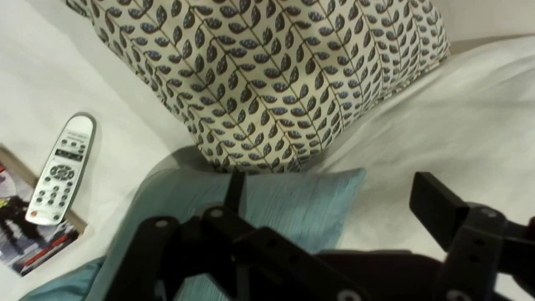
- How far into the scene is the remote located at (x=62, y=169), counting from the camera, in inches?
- Roughly 17.9 in.
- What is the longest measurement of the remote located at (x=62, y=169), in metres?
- Roughly 0.177 m.
